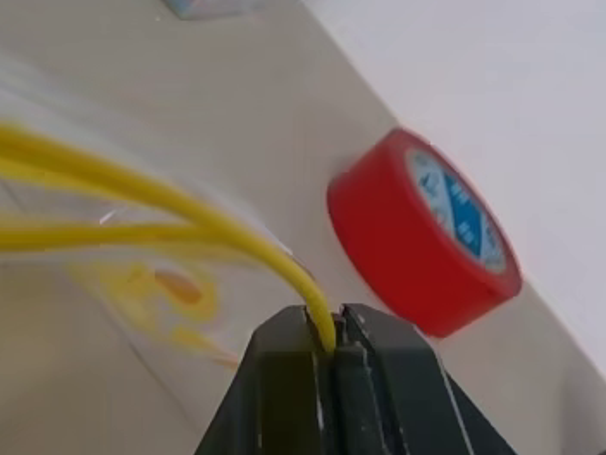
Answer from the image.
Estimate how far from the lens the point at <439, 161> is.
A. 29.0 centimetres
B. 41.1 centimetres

B

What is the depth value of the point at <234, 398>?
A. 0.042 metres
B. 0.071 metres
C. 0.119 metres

B

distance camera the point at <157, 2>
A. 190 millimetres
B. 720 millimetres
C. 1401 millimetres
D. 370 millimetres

D

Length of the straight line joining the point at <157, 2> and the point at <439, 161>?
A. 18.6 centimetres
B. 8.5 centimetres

A

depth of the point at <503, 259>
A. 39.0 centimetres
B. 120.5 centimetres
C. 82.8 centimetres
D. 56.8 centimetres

A

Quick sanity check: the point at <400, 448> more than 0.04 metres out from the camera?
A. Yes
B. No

A

